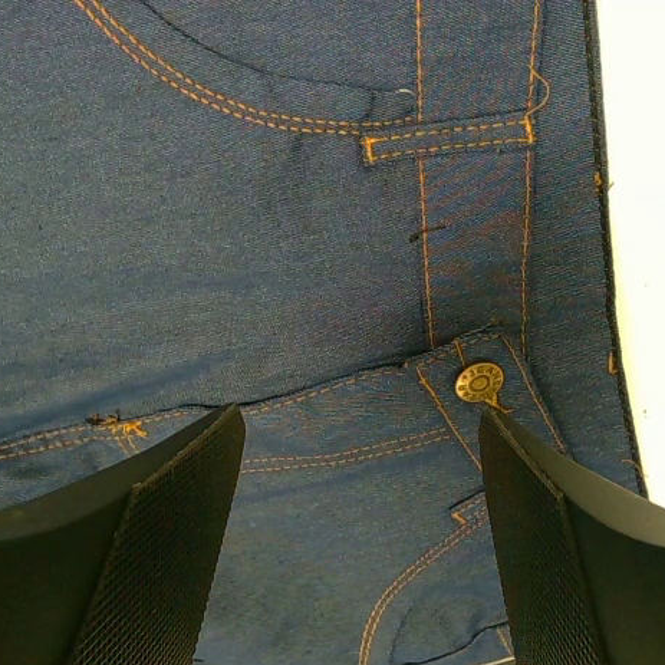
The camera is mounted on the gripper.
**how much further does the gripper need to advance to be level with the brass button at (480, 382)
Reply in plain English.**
I'd say 2.2 inches.

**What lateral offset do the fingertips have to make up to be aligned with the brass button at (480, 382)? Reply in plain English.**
That's 1.8 inches to the right.

